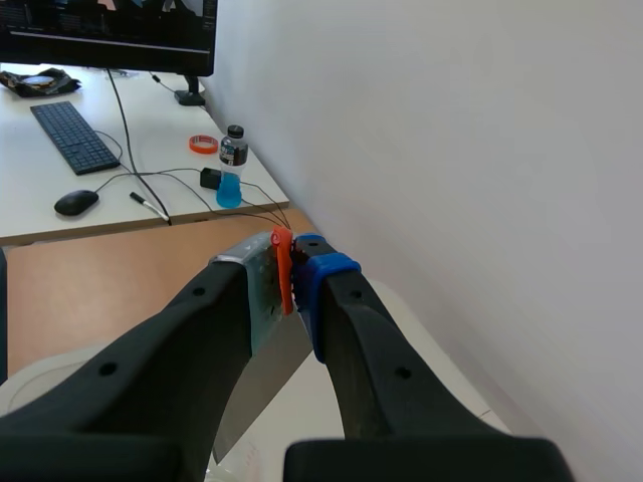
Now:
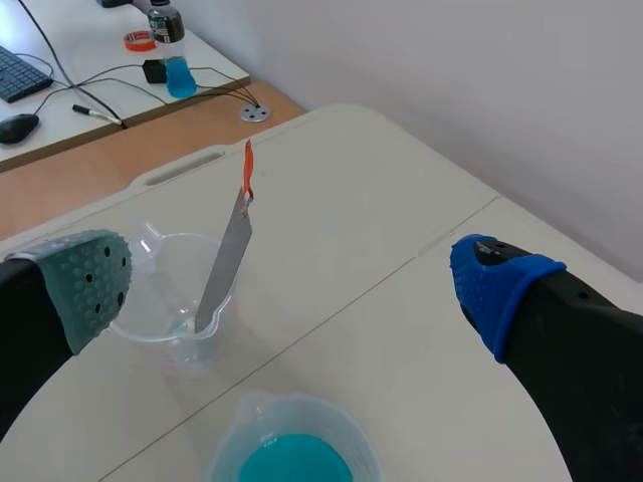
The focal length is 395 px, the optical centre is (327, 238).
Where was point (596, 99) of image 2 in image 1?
[580, 342]
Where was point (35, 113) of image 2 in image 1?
[96, 191]
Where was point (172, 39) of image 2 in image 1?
[235, 163]
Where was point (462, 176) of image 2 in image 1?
[460, 378]
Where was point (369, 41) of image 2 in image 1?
[402, 220]
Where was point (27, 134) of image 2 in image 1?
[85, 209]
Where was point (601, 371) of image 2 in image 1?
on the gripper
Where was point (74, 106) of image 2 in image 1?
[132, 193]
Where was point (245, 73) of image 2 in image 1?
[285, 198]
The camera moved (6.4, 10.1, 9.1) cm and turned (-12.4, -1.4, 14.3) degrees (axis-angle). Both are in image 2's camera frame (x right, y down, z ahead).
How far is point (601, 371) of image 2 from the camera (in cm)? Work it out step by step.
In image 1: it moves with the camera, so can't triangulate
Depth by eye ≈ 6.7 cm
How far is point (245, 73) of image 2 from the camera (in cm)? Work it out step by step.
In image 1: (285, 198)
Lens distortion: small
Without the rotation = (285, 198) rotated by (12.4, 1.4, -14.3) degrees = (273, 121)
Disparity in y = 121 - 73 = 48 px
Pixels from centre = 121 - 238 = -117 px
Depth = (focal length · move down - pixels from centre · move ahead) / disparity = (395 · 10.1 - (-117) · 9.1) / 48 = (3989.5 - (-1064.7)) / 48 = 5054.2 / 48 = 105.3 cm
